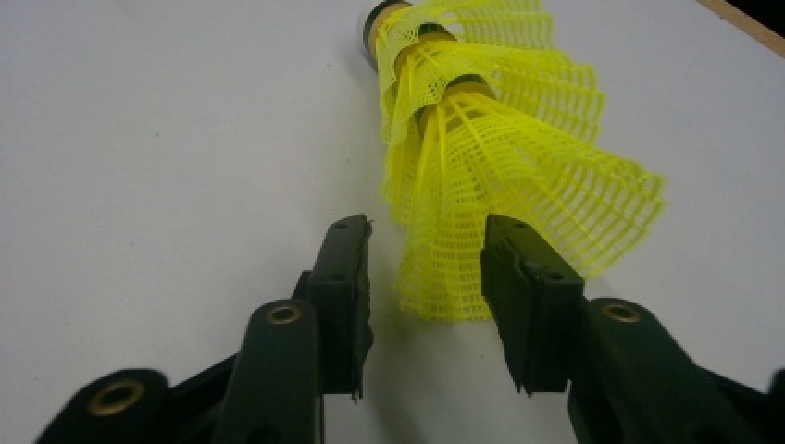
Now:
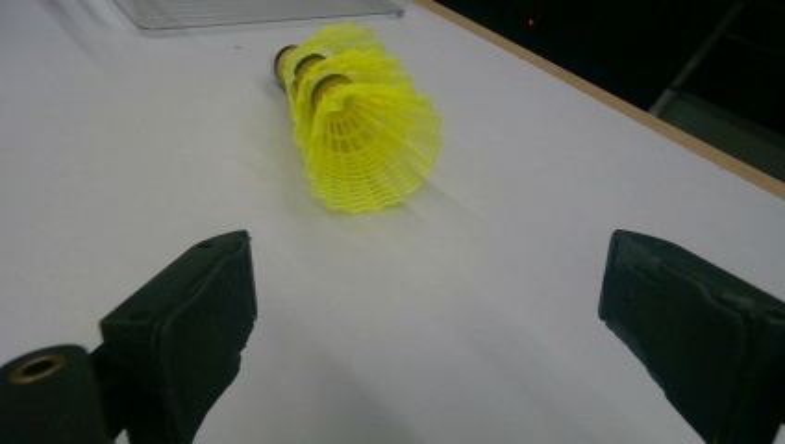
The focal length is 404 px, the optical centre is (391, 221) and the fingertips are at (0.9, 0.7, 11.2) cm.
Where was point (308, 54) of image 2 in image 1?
[423, 23]
